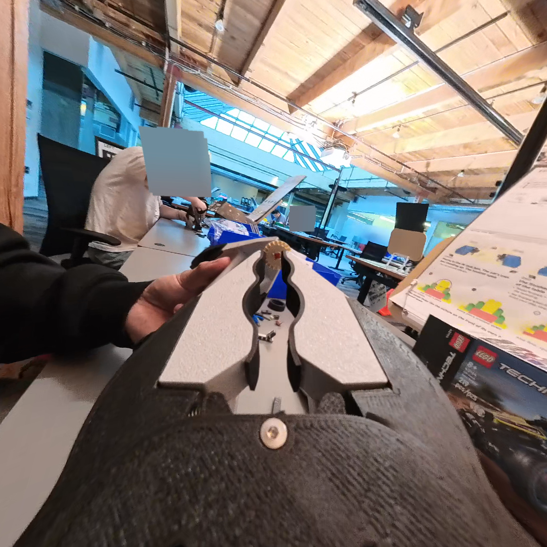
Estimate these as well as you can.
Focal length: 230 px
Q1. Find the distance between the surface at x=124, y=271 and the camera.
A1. about 519 millimetres

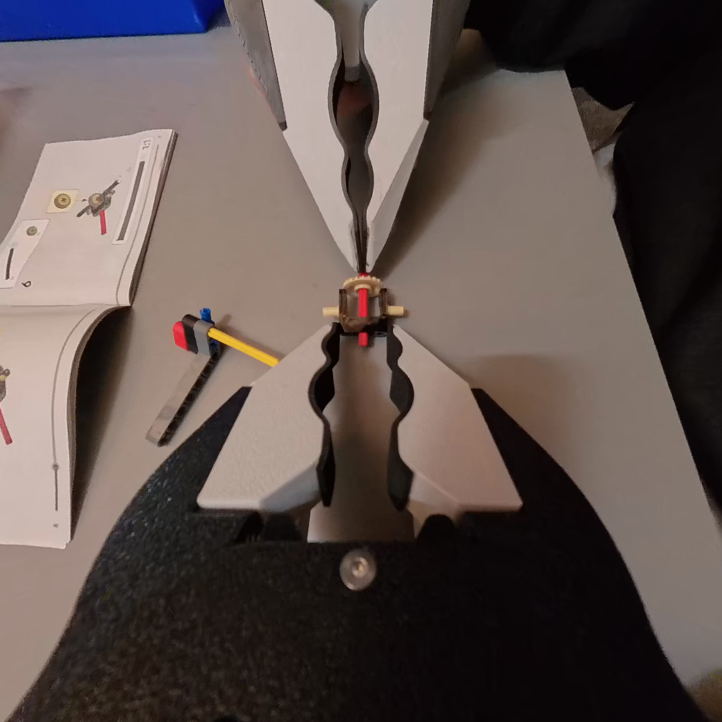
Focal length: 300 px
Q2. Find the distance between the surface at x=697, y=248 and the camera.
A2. about 150 millimetres

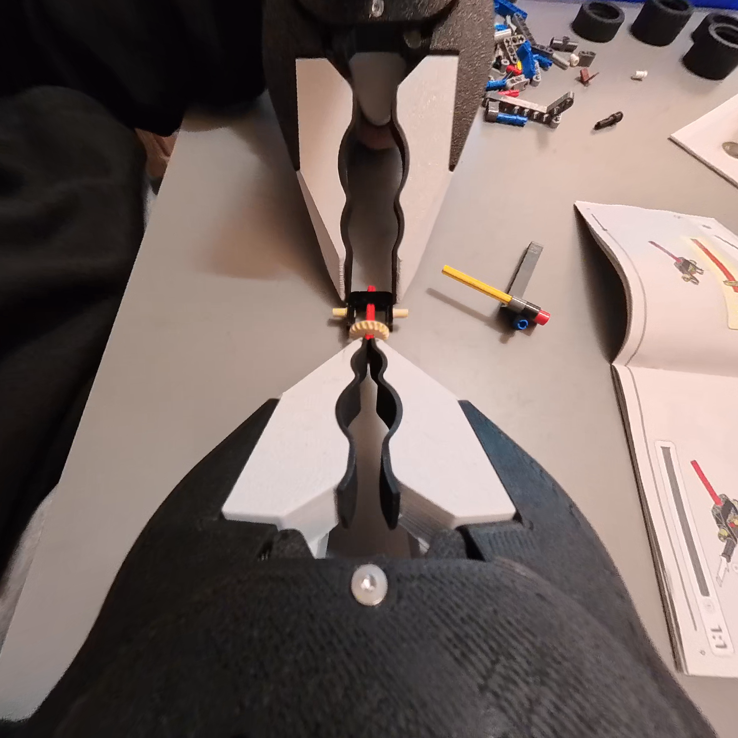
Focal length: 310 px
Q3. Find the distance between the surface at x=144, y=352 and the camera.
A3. about 160 millimetres

